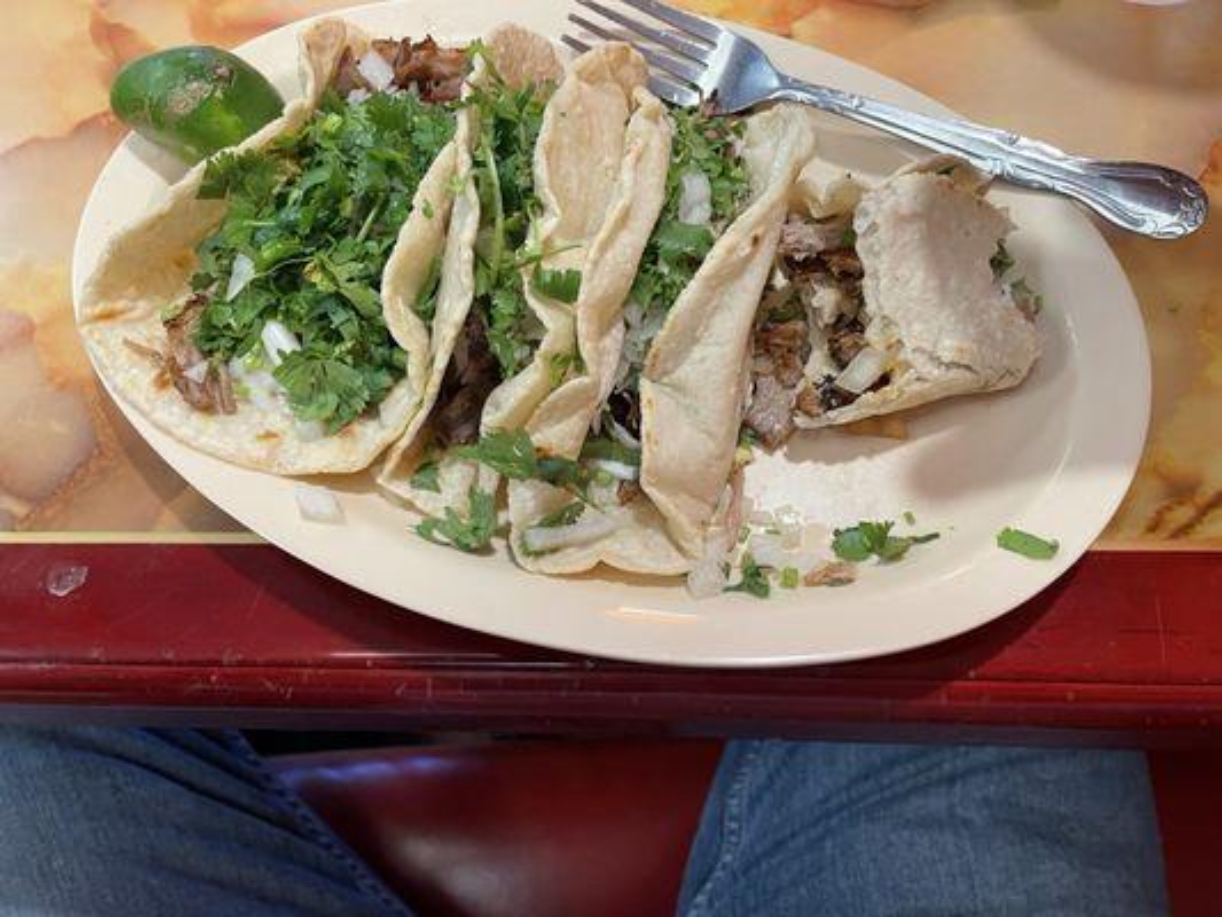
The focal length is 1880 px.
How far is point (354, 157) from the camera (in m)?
0.523
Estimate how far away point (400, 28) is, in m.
0.600
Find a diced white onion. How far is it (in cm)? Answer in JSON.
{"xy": [572, 533], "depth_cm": 49.5}
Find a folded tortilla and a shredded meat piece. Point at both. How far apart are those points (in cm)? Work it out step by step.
Folded tortilla: at (457, 280), depth: about 50.1 cm
Shredded meat piece: at (466, 386), depth: about 52.1 cm
Gap across the image: about 2.7 cm
Depth gap = 52.1 - 50.1 = 2.0 cm
Distance = sqrt(gap across the image^2 + depth gap^2) = sqrt(2.7^2 + 2.0^2) = 3.4 cm
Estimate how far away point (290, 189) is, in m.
0.524
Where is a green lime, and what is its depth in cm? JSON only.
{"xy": [193, 99], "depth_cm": 54.2}
